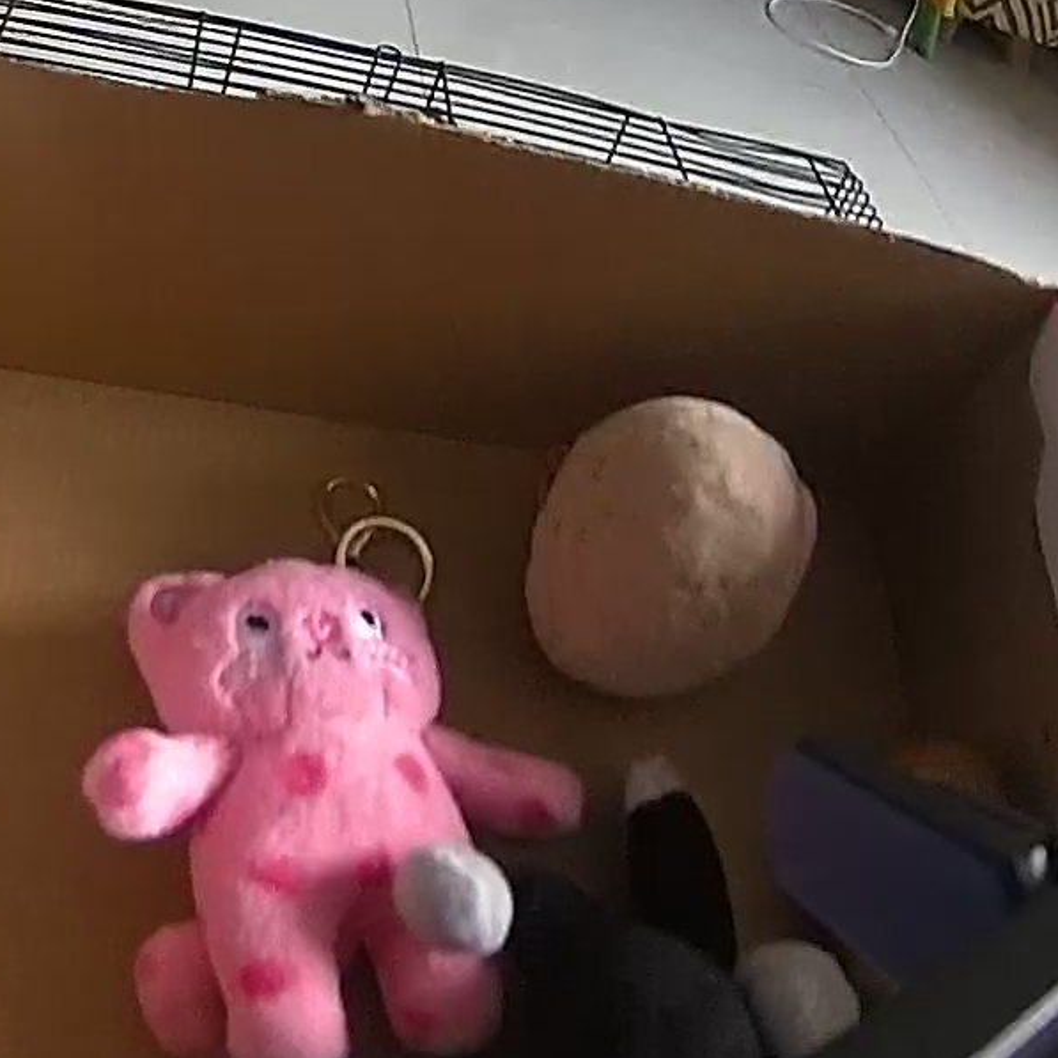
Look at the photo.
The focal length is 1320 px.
Input: Teleop here, how wide is the tan round plush so I can set the jaws, in cm?
Output: Looks like 7.3 cm.
Input: Which one's nearer, the tan round plush or the black-and-white soft toy?
Output: The black-and-white soft toy is closer.
Input: From the camera's point of view, is the box or the pink plush cat farther away?
Output: The box lies farther out.
